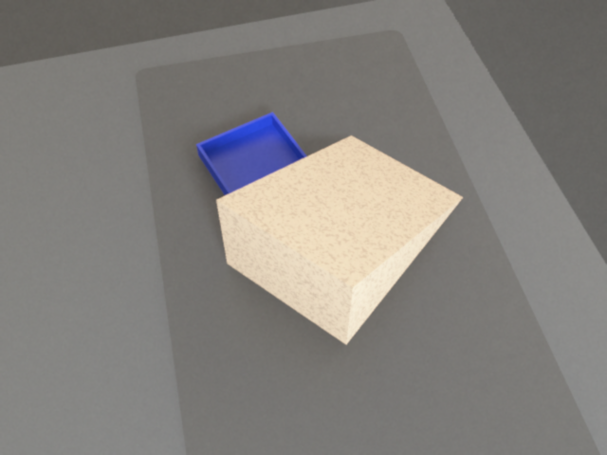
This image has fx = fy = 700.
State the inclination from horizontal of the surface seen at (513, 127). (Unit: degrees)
0°.
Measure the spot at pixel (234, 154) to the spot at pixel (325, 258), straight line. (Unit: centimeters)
20.4 cm.
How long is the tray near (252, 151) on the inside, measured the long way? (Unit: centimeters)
7.6 cm.
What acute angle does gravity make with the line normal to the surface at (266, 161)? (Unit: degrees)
0°.
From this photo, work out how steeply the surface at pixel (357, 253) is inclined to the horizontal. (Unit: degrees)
26°.
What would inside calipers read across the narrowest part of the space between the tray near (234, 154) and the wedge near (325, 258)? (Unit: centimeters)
0.7 cm.
